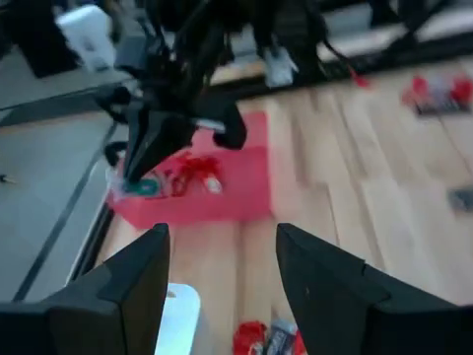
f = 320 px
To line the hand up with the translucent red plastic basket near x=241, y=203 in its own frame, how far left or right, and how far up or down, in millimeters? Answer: The sideways and vertical offset from the gripper's axis to the translucent red plastic basket near x=241, y=203 is 54mm right and 128mm down.
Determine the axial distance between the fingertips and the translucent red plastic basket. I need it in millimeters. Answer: The forward offset of the translucent red plastic basket from the gripper's fingertips along the gripper's axis is 313mm.
